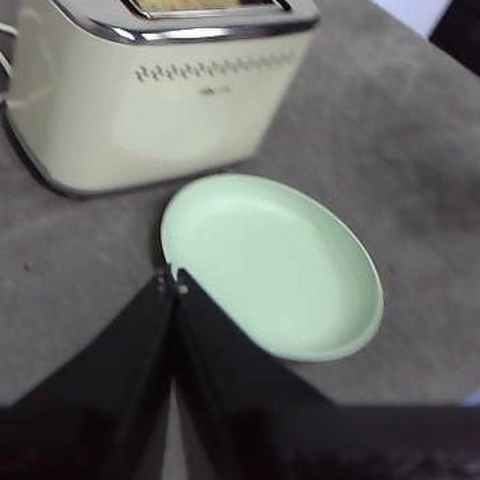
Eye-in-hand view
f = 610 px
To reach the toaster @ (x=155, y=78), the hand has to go left.
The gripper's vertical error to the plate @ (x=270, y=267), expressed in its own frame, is 202 millimetres down.
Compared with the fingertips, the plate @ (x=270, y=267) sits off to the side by 86 millimetres right.
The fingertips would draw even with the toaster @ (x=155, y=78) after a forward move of 354 millimetres.
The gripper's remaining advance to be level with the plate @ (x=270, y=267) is 369 millimetres.
